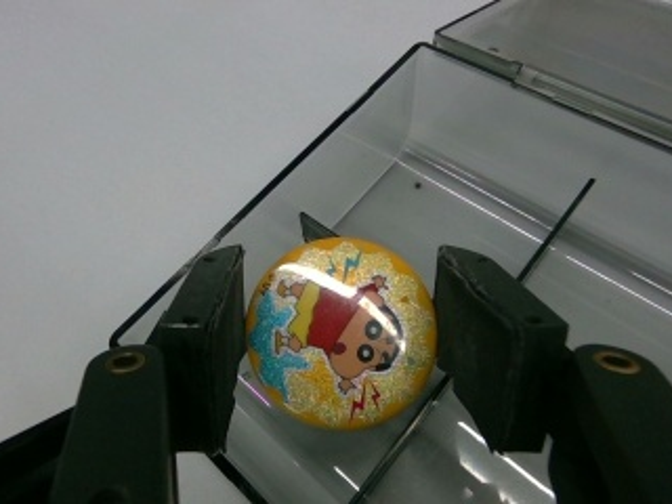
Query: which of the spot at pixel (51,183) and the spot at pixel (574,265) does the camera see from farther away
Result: spot at pixel (51,183)
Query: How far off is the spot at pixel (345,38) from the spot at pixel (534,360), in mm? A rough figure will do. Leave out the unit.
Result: 187
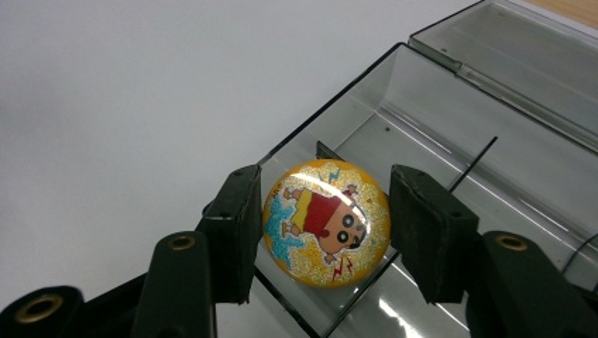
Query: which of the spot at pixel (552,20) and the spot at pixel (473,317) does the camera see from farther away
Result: spot at pixel (552,20)
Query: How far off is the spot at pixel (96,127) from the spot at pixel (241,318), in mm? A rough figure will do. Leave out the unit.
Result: 150
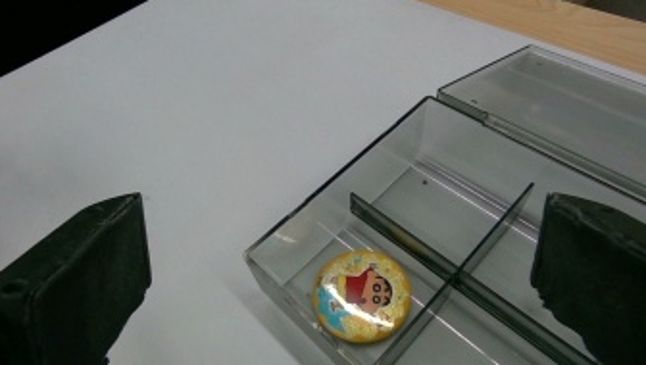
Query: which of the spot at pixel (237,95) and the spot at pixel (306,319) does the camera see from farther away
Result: spot at pixel (237,95)
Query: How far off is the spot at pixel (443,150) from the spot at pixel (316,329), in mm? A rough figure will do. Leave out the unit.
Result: 126
